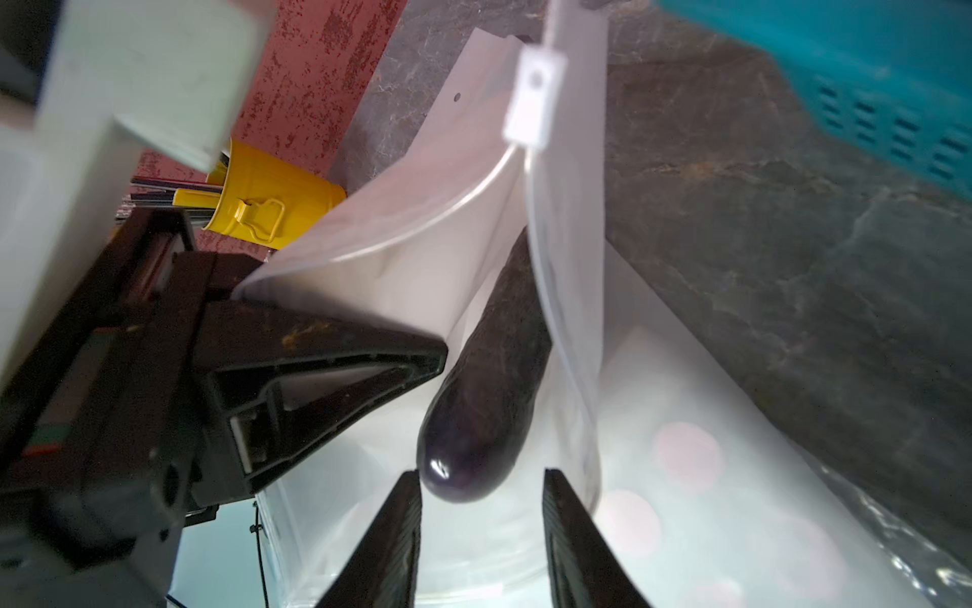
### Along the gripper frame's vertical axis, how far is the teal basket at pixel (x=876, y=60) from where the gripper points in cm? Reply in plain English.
Around 9.5 centimeters up, I think.

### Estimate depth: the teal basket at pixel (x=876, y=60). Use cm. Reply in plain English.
Roughly 5.6 centimeters from the viewpoint.

